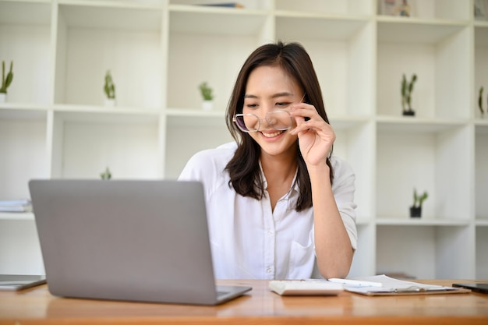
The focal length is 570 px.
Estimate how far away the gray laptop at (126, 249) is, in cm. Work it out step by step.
Edges: (48, 285), (250, 287)
Actual size: about 34.5 cm
Size in the image = sqrt((250 - 48)^2 + (287 - 285)^2) = 202 px
Depth = focal length * actual size / size in the image = 570 * 34.5 / 202 = 97.4 cm
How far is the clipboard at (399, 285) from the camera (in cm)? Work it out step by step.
Edges: (345, 289), (469, 290)
Actual size: about 25.7 cm
Size in the image = sqrt((469 - 345)^2 + (290 - 289)^2) = 124 px
Depth = focal length * actual size / size in the image = 570 * 25.7 / 124 = 118.1 cm
